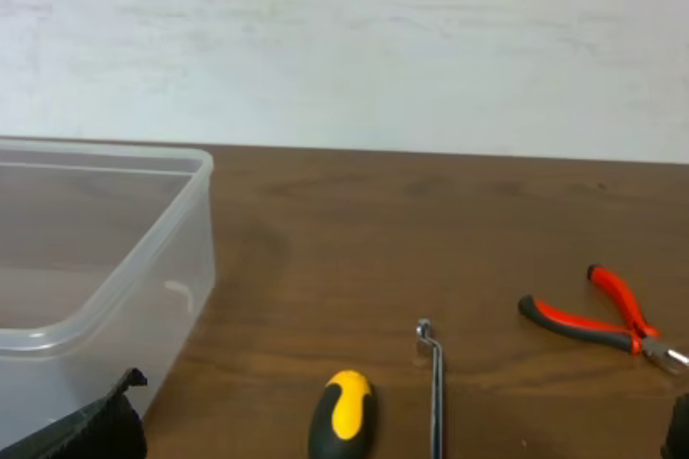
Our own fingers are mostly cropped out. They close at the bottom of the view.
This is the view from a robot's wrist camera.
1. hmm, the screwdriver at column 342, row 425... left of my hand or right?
Left.
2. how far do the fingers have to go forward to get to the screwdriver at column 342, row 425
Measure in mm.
128mm.
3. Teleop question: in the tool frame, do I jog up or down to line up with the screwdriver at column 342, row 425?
Down.
